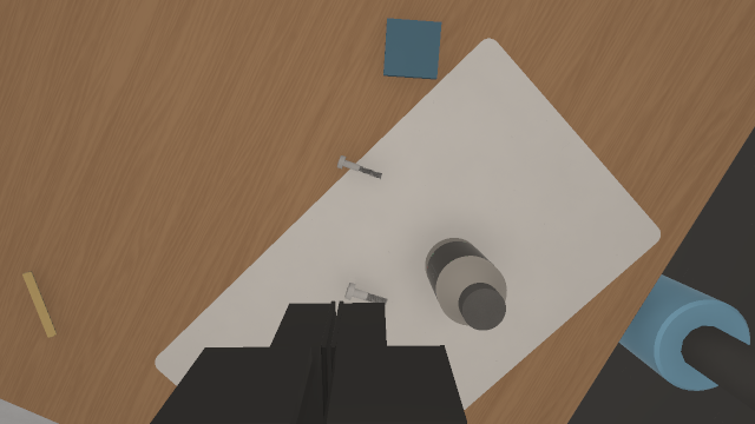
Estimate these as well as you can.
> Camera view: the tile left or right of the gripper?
Right
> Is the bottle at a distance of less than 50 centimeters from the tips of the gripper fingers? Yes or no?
Yes
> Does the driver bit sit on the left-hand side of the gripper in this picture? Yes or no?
Yes
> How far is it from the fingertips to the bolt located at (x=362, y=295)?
28.4 centimeters
